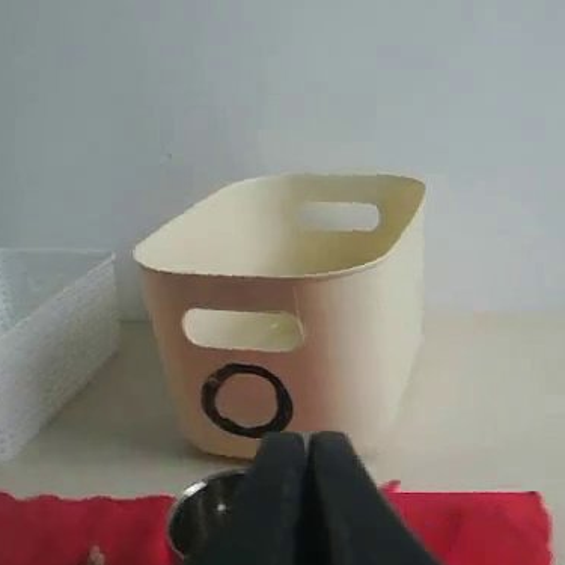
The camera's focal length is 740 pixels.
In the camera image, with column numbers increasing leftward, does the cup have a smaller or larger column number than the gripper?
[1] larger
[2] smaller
[1] larger
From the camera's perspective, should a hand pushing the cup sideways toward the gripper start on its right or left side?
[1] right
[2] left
[2] left
